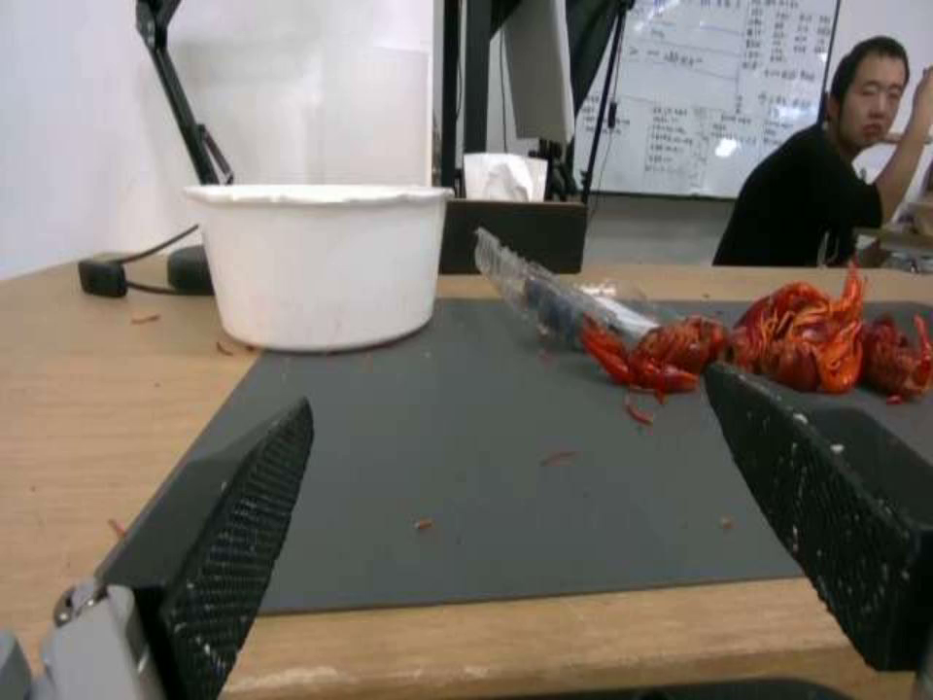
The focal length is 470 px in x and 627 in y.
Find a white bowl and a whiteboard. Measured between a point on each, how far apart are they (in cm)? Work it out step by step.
White bowl: at (319, 265), depth ≈ 33.1 cm
Whiteboard: at (720, 79), depth ≈ 247.0 cm
Gap in the image plane ≈ 179.1 cm
Depth gap = 247.0 − 33.1 = 213.9 cm
Distance = √(gap in the image plane² + depth gap²) = √(179.1² + 213.9²) = 279.0 cm
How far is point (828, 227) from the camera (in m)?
1.58
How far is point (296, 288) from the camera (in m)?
0.34
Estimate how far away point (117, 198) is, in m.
0.68
